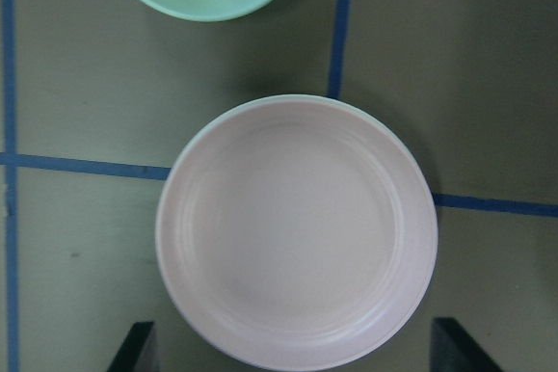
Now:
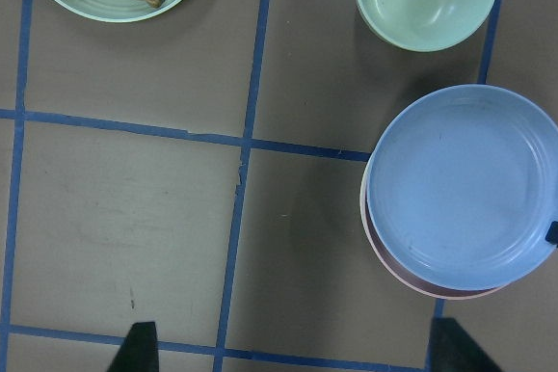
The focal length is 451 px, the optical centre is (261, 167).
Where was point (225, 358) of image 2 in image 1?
out of view
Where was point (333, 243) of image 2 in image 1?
[146, 291]
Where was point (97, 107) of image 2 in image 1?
out of view
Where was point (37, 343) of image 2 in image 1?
out of view
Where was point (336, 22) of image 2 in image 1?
out of view
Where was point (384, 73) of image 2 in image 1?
[191, 56]
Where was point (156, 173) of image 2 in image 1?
out of view
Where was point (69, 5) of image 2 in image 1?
out of view
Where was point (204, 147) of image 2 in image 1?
out of view
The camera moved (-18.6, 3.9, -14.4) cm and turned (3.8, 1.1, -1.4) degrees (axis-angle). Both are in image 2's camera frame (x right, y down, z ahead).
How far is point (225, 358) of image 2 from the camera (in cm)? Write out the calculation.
In image 1: out of view, so can't triangulate
Depth by eye ≈ 52.4 cm
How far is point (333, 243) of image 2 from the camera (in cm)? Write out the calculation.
In image 1: (146, 291)
Lens distortion: small
Without the rotation = (146, 291) rotated by (-3.8, -1.1, 1.4) degrees = (131, 322)
Disparity in x = 131 - 333 = -202 px
Pixels from centre = 131 - 261 = -130 px
Depth = (focal length * move right - pixels from centre * move ahead) / disparity = (451 * (-18.6) - (-130) * (-14.4)) / (-202) = (-8388.6 - 1872) / (-202) = -10260.6 / (-202) = 50.8 cm
